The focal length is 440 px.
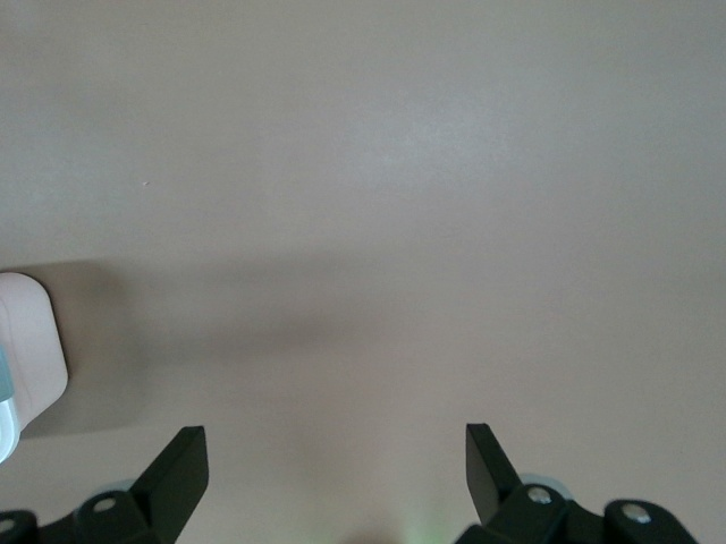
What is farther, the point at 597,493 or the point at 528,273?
the point at 597,493

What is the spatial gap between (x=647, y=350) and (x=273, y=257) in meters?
0.55

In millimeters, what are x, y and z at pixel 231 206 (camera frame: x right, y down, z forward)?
(-181, -91, 593)

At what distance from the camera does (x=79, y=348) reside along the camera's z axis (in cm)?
63.1

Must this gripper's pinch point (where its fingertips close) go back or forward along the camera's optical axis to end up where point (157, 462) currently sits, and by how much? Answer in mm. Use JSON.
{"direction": "back", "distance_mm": 33}

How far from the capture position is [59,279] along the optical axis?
2.008 ft

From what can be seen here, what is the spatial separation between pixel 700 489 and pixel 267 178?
0.80 m

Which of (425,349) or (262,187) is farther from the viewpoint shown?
(425,349)

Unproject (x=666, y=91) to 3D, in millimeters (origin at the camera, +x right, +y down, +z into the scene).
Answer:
(390, -237, 564)

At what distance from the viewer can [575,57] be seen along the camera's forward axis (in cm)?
55.6

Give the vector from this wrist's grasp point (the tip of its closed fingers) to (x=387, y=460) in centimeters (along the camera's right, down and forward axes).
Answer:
(4.4, 22.4, 50.1)

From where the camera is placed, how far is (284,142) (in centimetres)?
57.7

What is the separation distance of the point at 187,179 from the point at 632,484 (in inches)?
31.39

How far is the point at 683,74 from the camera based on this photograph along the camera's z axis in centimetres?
56.0

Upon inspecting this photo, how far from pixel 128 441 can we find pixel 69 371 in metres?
0.14

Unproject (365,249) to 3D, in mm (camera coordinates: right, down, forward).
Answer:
(0, -33, 604)

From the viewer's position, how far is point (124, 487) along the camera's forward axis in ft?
2.21

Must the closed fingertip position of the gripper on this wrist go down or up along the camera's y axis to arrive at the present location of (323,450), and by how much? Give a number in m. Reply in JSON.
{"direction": "down", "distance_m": 0.207}

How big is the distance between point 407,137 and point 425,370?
1.069 feet

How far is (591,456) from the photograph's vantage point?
0.66m

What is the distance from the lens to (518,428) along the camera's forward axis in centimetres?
65.4

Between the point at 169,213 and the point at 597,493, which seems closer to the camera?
the point at 169,213

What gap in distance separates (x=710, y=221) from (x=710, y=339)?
0.17 meters

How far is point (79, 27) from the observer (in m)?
0.55

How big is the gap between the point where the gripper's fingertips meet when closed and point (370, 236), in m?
0.45
